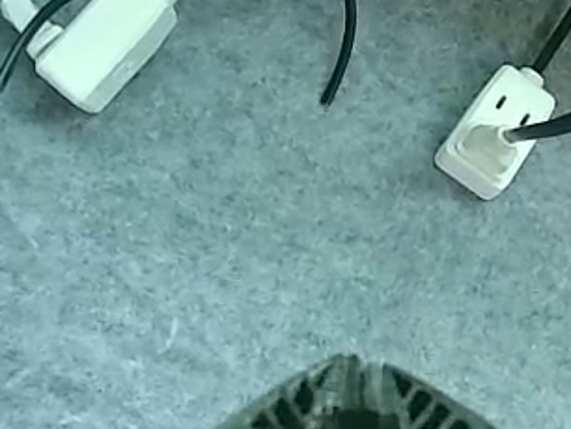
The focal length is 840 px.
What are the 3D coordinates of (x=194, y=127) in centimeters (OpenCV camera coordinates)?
(-3.5, -3.4, 34.3)

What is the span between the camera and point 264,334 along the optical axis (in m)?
0.323

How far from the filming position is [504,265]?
0.339 meters

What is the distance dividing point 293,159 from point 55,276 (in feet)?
0.322

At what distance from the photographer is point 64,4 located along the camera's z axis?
1.063 feet

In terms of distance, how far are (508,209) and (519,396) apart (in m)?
0.078

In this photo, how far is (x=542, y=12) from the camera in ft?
1.222

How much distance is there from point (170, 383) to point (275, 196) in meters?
0.081

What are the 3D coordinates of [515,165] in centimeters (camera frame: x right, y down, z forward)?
(9.1, -2.0, 32.8)

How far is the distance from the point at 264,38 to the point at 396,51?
0.056 metres

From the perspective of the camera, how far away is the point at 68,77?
0.315m

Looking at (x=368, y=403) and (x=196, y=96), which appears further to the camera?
(x=196, y=96)

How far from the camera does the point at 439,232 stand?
0.340 m

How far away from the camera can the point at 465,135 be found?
32.8 cm

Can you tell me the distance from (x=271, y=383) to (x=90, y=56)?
0.134 meters

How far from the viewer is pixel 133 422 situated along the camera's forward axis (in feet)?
1.015

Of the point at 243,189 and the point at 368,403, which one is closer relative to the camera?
the point at 368,403

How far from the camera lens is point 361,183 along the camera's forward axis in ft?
1.126

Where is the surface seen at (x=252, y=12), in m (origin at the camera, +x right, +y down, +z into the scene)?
(-0.013, -0.084, 0.359)

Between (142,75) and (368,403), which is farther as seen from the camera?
(142,75)

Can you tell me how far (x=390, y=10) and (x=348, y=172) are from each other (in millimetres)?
78
